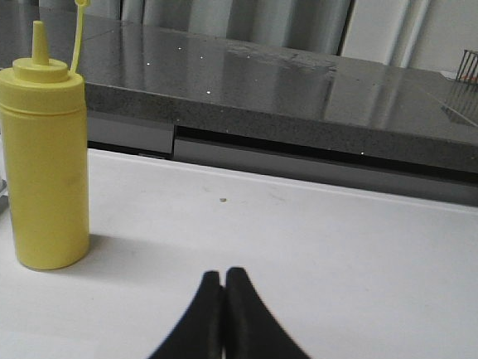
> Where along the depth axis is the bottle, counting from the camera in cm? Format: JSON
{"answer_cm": 28.7}
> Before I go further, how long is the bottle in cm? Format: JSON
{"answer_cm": 19.8}
